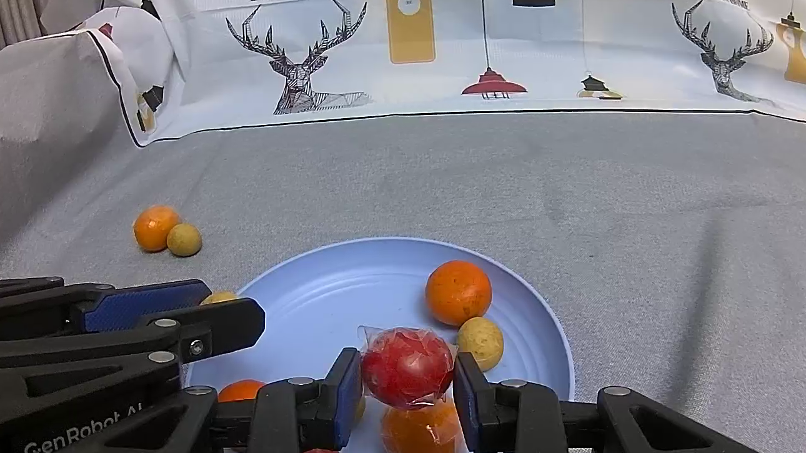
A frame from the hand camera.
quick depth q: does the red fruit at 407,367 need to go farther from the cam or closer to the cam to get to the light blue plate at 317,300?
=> farther
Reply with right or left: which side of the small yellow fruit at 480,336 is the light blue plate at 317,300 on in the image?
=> left
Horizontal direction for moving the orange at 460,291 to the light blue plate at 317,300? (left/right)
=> left
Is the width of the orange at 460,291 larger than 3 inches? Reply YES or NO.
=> NO
